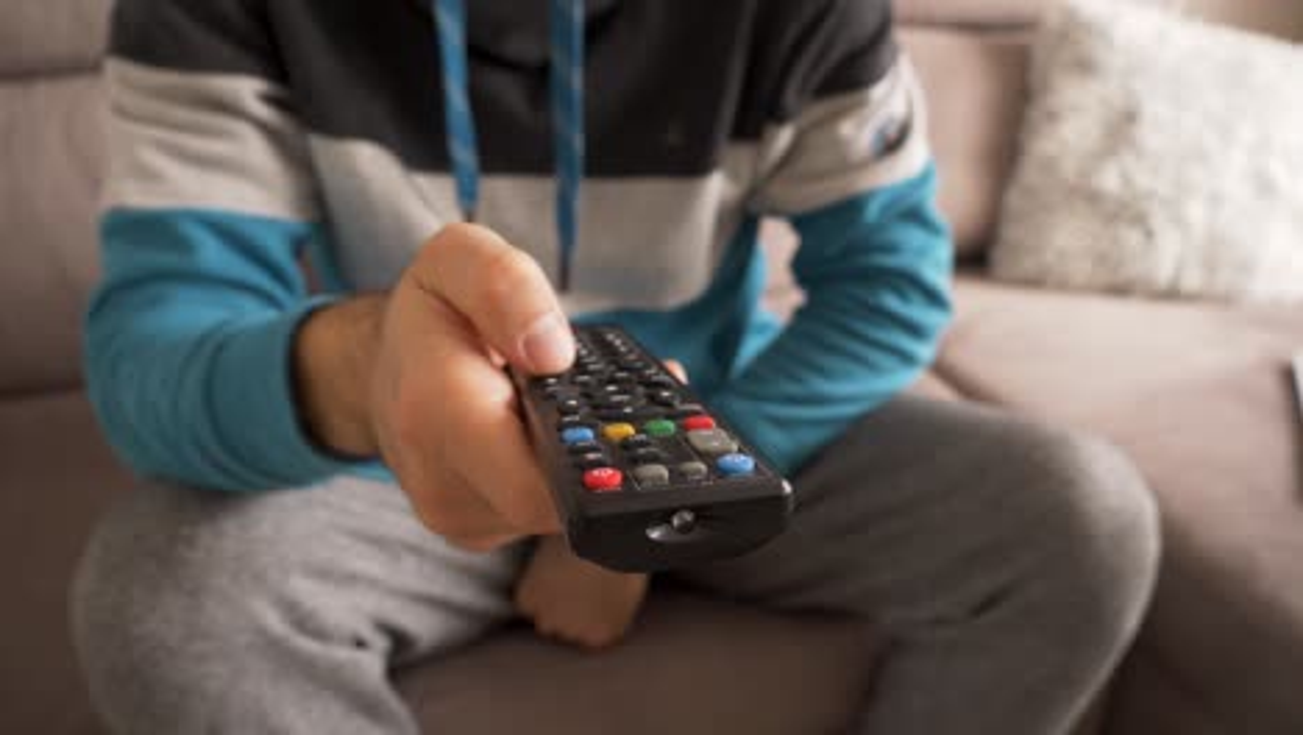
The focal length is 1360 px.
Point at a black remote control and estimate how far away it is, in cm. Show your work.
Location: (647, 463)
Edges: (516, 374), (755, 547)
Apparent size = sqrt((755 - 516)^2 + (547 - 374)^2) = 295 px
Real size: about 7.0 cm
Distance = focal length * real size / apparent size = 1360 * 7.0 / 295 = 32.3 cm
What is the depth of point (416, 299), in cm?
35.5
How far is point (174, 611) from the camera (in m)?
0.431
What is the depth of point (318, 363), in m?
0.414
